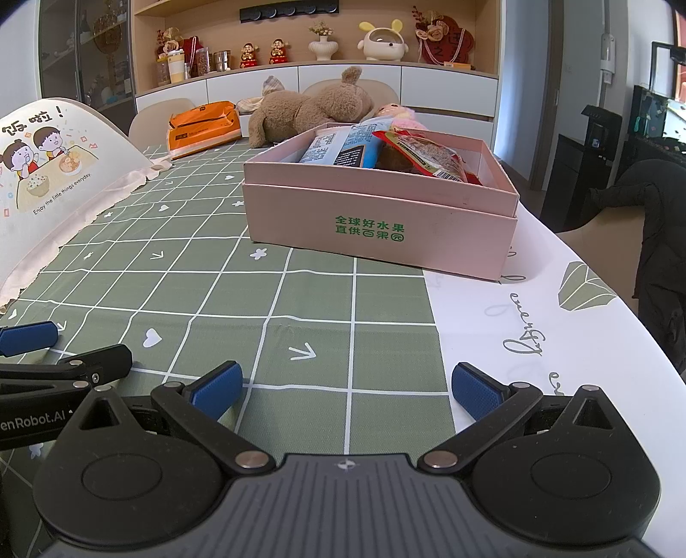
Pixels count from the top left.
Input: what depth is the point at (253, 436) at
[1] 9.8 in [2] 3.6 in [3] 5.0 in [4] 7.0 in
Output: [3]
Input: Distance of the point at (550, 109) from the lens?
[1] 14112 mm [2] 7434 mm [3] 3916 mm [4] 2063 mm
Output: [4]
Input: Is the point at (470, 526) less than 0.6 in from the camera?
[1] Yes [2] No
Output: [2]
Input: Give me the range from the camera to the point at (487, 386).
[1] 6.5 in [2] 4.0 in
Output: [2]
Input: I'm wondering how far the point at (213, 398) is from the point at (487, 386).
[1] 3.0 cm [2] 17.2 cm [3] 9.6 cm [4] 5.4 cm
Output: [3]
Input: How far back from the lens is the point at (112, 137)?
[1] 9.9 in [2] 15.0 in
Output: [2]
